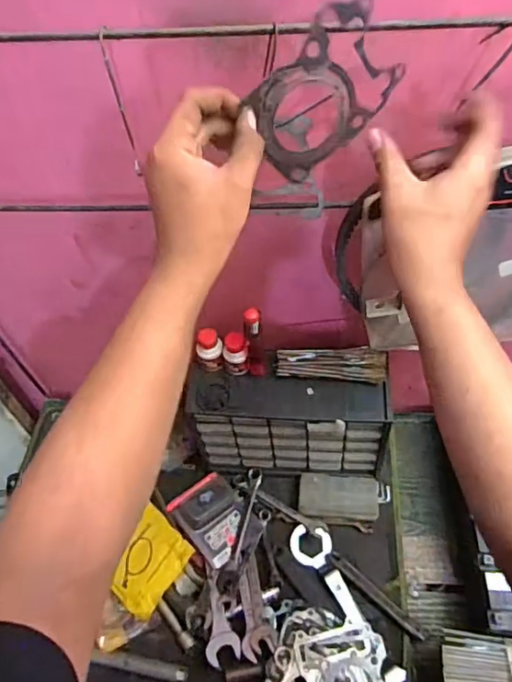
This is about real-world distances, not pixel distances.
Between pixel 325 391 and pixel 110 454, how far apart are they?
0.453 metres

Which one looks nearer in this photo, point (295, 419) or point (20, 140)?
point (20, 140)

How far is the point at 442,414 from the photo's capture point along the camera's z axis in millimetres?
402

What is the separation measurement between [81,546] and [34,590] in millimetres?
36

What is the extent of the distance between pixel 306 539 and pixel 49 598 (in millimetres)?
561

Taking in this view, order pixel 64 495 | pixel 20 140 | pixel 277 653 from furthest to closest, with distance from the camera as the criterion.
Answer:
pixel 277 653, pixel 20 140, pixel 64 495

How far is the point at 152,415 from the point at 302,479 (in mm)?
547

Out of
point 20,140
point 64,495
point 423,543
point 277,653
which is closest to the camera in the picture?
point 64,495

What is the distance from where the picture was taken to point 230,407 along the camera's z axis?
78.2cm

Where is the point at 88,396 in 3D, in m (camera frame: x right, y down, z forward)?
(-0.117, 0.038, 0.372)

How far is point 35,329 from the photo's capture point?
86.0 centimetres

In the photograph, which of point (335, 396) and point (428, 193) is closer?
point (428, 193)

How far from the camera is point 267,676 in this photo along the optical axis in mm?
718

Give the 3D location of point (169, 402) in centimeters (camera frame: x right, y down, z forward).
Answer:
(-6.4, 4.5, 39.2)

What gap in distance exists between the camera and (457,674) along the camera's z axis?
670 millimetres

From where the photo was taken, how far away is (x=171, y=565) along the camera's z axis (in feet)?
2.541

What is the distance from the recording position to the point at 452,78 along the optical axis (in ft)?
1.636

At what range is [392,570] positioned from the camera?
2.656 ft

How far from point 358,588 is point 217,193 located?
0.659 metres

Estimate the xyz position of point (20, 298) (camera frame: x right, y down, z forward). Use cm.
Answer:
(-35.8, -6.6, 80.6)

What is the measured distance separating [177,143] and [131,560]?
0.656 meters

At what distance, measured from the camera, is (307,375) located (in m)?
0.774

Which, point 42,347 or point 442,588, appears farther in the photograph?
point 42,347
